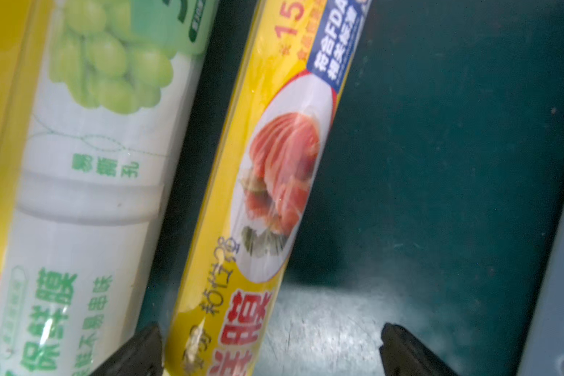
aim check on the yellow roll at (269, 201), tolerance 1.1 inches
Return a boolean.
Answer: False
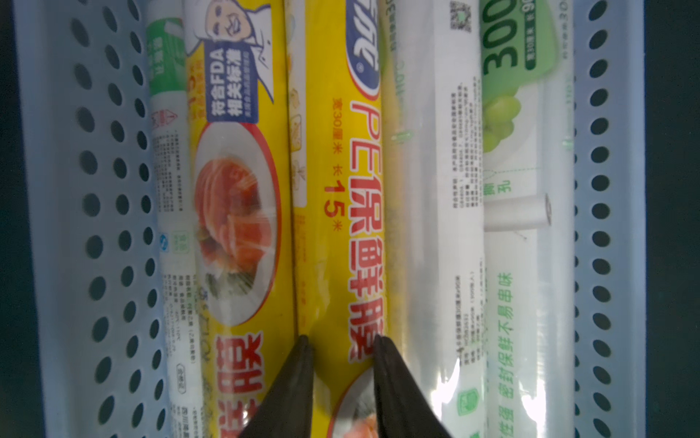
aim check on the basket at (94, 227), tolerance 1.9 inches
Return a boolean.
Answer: False
